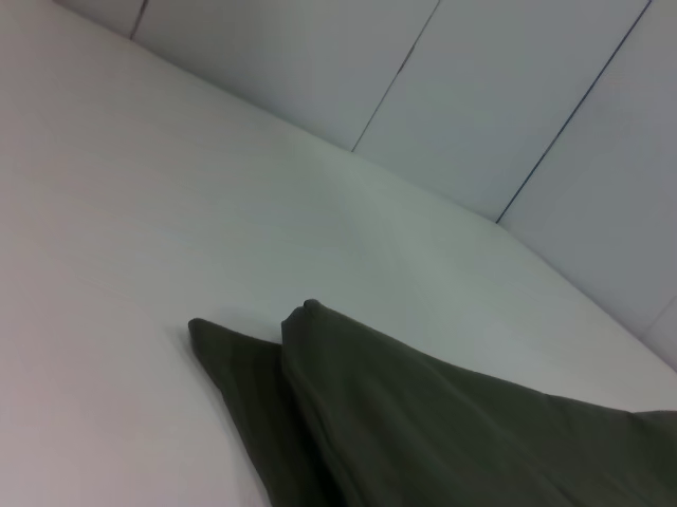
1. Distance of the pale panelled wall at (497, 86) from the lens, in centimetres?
116.3 centimetres.
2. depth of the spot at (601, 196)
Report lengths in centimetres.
116.9 centimetres.
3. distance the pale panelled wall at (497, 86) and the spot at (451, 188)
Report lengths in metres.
0.202 metres.
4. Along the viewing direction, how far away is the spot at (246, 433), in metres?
0.275 metres.
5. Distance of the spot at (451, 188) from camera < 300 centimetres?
Yes.
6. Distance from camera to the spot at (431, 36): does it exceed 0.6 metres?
Yes.
